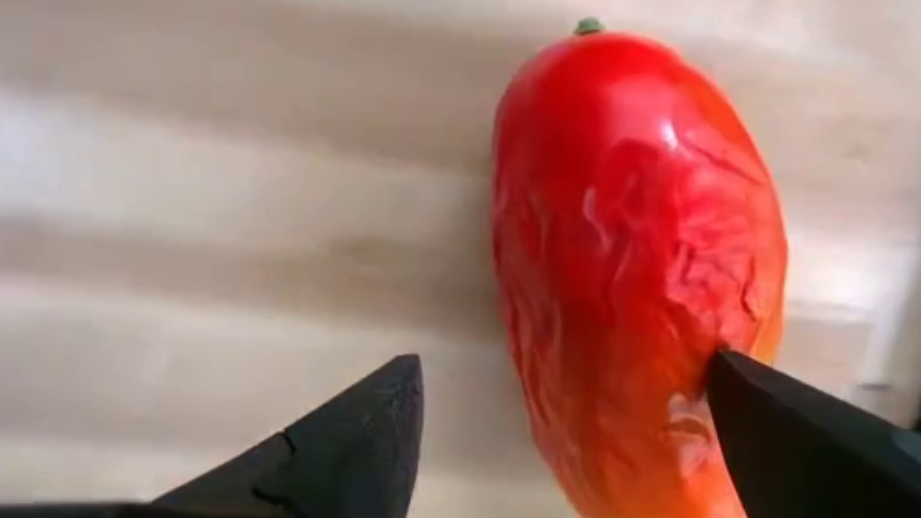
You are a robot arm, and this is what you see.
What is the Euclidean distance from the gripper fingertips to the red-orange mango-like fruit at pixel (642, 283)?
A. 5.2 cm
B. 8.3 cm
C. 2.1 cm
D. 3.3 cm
C. 2.1 cm
